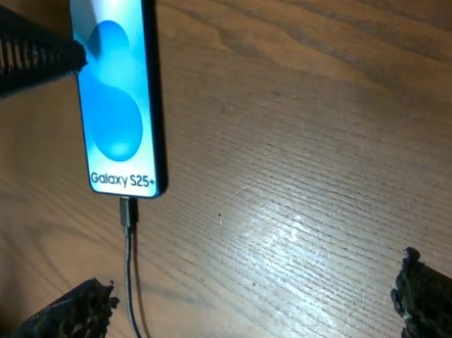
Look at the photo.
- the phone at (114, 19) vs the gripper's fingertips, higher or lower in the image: higher
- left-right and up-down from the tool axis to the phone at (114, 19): 9 cm to the left, then 8 cm up
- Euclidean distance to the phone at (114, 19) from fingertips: 22 cm
